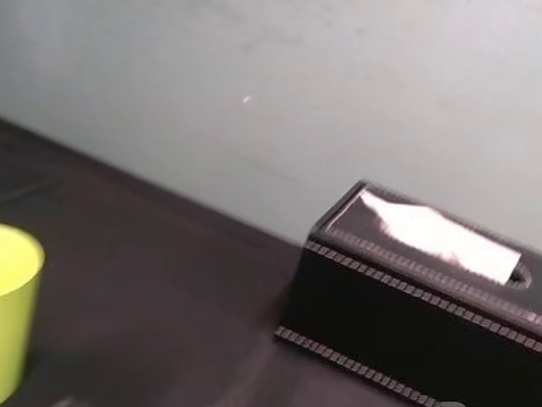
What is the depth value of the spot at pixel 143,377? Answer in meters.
0.314 meters

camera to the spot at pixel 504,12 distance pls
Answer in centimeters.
60.6 centimeters

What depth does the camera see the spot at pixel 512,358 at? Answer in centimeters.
30.1 centimeters

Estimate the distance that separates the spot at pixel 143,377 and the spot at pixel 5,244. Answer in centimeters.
11.0 centimeters

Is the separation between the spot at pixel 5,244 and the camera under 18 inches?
yes

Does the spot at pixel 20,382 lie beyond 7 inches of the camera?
yes

